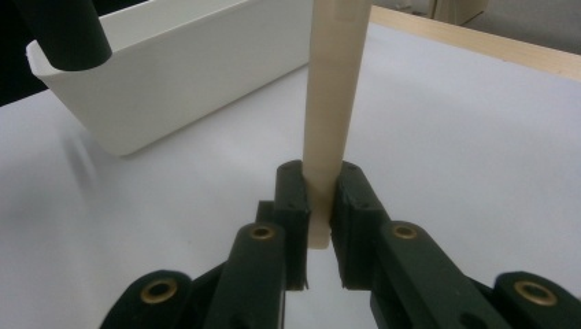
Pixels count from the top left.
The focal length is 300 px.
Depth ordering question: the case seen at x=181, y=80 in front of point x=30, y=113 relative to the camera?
Yes.
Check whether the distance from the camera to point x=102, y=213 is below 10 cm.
No.
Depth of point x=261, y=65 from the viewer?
Roughly 31.0 cm.
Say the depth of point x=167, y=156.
Roughly 27.5 cm from the viewpoint.
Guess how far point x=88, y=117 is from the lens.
Close to 24.1 cm.
